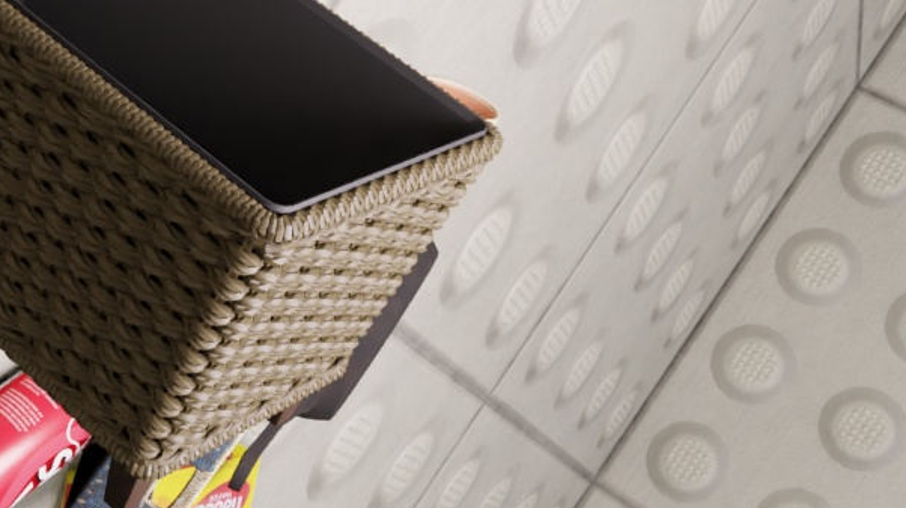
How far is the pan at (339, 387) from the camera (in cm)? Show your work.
Opposite edges: (438, 253), (228, 487)
Real size: about 29.4 cm
Size in pixels = sqrt((438 - 228)^2 + (487 - 253)^2) = 314 px
Focal length: about 1380 px
Distance = focal length * real size / size in pixels = 1380 * 29.4 / 314 = 129.2 cm
